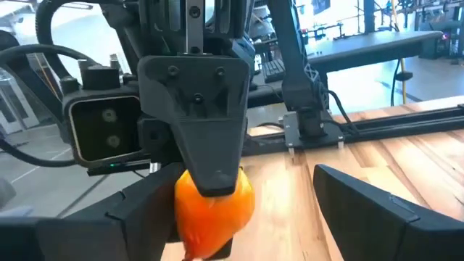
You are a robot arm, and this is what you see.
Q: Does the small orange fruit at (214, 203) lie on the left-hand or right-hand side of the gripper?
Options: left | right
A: left
